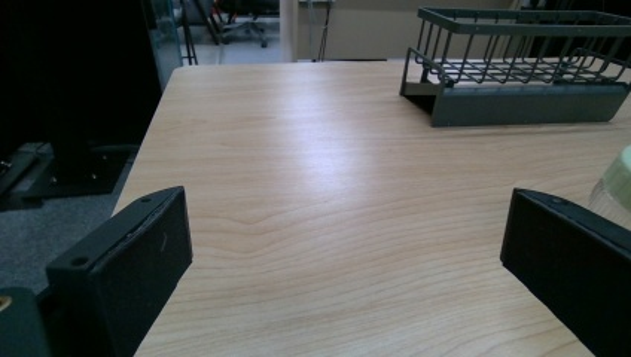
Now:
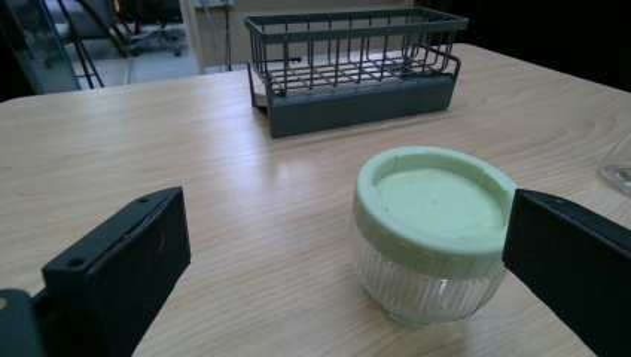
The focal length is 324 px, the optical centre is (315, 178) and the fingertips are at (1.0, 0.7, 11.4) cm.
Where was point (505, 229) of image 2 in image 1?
out of view
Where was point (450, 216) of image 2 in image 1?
out of view
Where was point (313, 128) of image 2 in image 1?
[472, 122]
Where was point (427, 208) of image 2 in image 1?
out of view
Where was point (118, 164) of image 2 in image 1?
[295, 130]
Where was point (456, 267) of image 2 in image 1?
out of view
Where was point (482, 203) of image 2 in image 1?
out of view
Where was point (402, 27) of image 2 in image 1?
[592, 28]
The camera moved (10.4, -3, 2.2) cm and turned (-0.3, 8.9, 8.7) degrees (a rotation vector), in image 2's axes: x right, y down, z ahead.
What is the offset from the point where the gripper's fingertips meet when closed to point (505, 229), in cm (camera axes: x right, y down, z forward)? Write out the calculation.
Same point in image 1: out of view, so can't triangulate
Depth ≈ 13.5 cm
Right of the camera = (x - centre x) · depth / focal length = (505 - 315) · 13.5 / 324 = 7.9 cm
Down from the camera = (y - centre y) · depth / focal length = (229 - 178) · 13.5 / 324 = 2.1 cm
From the fingertips = (right, down, depth) - fingertips = (7.9, 2.1, 13.5) - (1.0, 0.7, 11.4) = (6.9, 1.4, 2.1) cm
Would closing now pinch that exact spot? no
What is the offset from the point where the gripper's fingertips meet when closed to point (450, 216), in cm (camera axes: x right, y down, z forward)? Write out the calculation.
Same point in image 1: out of view, so can't triangulate
Depth ≈ 15.3 cm
Right of the camera = (x - centre x) · depth / focal length = (450 - 315) · 15.3 / 324 = 6.4 cm
Down from the camera = (y - centre y) · depth / focal length = (216 - 178) · 15.3 / 324 = 1.8 cm
From the fingertips = (right, down, depth) - fingertips = (6.4, 1.8, 15.3) - (1.0, 0.7, 11.4) = (5.4, 1.1, 3.9) cm
Would closing now pinch that exact spot? no
